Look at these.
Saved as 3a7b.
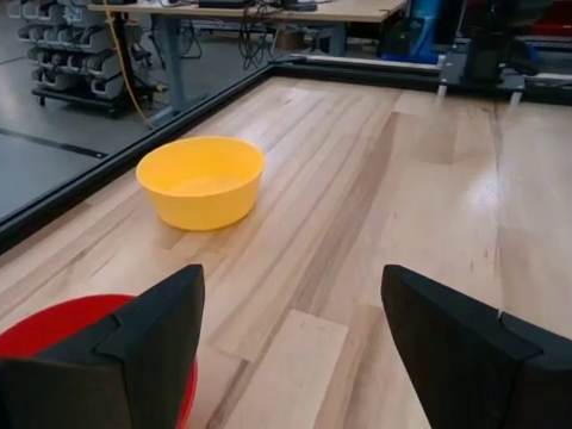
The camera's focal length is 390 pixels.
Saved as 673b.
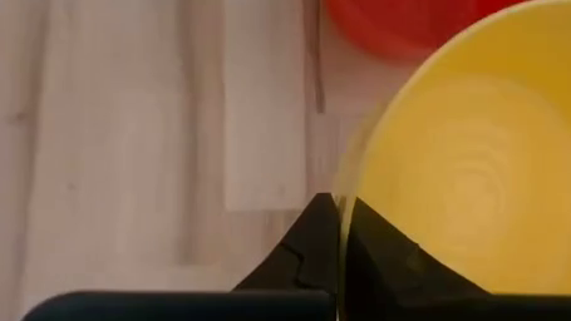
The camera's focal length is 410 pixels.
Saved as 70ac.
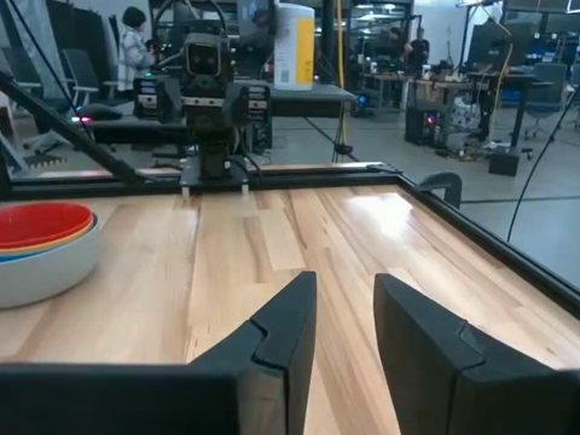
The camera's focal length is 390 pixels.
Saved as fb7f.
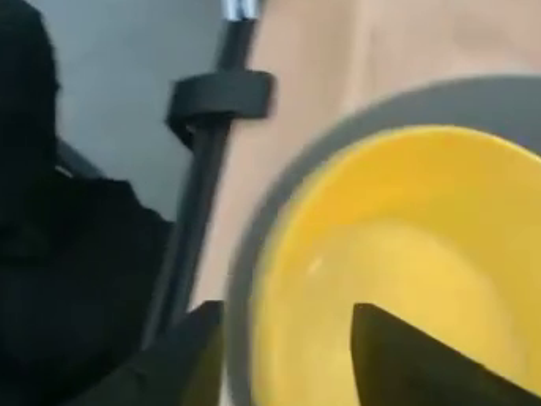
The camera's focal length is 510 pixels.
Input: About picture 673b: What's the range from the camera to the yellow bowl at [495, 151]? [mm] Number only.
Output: 136
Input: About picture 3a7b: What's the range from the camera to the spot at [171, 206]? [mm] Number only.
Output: 333
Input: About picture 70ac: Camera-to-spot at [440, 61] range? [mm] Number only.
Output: 4193
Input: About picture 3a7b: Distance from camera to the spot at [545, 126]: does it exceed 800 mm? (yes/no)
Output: No.
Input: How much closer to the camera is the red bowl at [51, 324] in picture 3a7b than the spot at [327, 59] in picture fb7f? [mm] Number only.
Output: 58
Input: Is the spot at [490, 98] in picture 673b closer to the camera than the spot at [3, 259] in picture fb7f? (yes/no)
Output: Yes.
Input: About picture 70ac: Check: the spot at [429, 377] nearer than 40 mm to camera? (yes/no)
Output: No.
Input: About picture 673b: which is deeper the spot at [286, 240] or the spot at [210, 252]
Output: spot at [210, 252]
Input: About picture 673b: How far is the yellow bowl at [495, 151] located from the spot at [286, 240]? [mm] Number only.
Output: 94
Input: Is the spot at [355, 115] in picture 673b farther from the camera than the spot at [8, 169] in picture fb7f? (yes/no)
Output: No.
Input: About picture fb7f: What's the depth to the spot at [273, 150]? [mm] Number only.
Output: 258
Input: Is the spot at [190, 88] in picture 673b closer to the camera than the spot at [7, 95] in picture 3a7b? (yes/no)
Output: Yes.
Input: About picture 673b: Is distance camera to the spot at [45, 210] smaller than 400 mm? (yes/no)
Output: Yes.
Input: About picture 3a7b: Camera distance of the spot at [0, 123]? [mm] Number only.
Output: 2870
